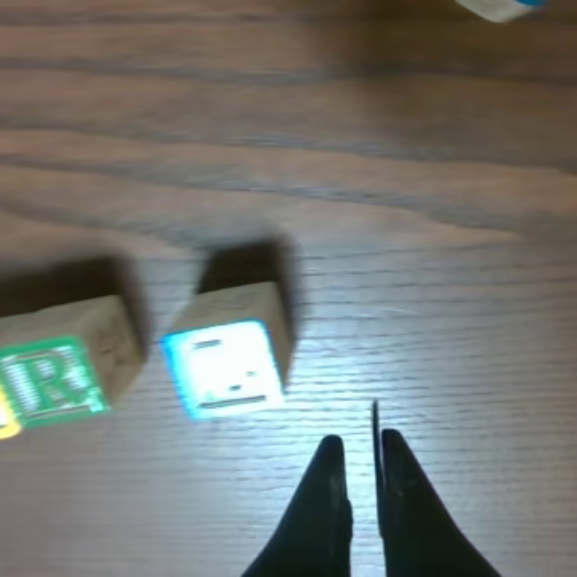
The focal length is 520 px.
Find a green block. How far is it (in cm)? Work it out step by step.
Pixel: (44, 367)
Edge pixels: (5, 390), (94, 372)
Size in the image = √((94 − 5)² + (390 − 372)²) = 91 px
True size ≈ 2.8 cm
Depth = focal length × true size / size in the image = 520 × 2.8 / 91 = 16.0 cm
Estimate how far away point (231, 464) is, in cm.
20.1
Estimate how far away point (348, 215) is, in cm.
16.6
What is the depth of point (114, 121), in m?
0.157
